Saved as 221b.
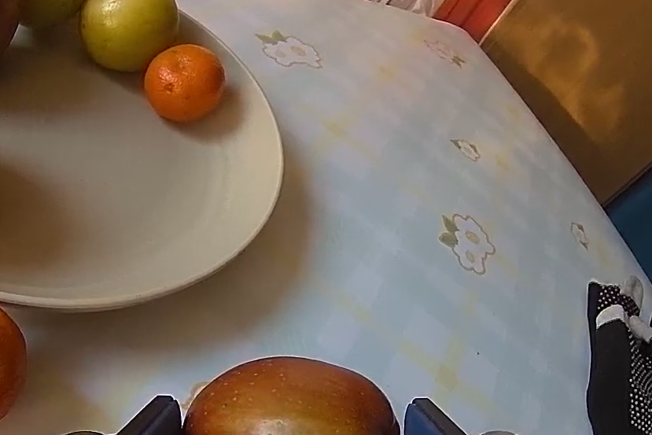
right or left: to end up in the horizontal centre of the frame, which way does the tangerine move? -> right
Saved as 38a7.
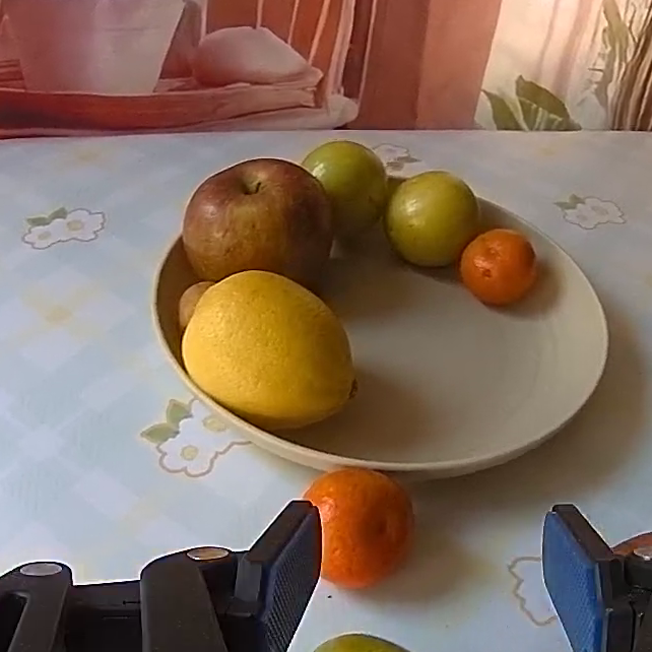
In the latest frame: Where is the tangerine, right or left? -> right
